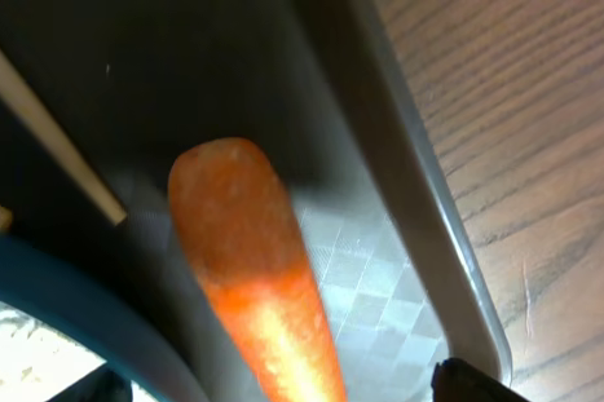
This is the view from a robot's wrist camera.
For alignment with the carrot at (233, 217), is a left correction of the hand required?
A. Yes
B. No
A
What's the distance from my viewpoint to the carrot?
A. 9 inches
B. 6 inches
C. 4 inches
C
